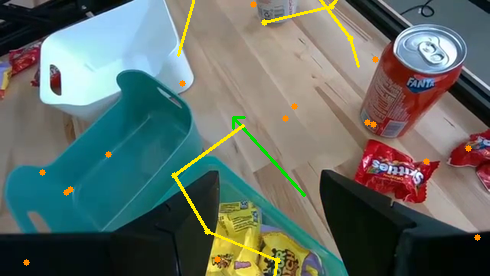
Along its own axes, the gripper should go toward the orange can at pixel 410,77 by 12.8 cm right and 3.1 cm up.
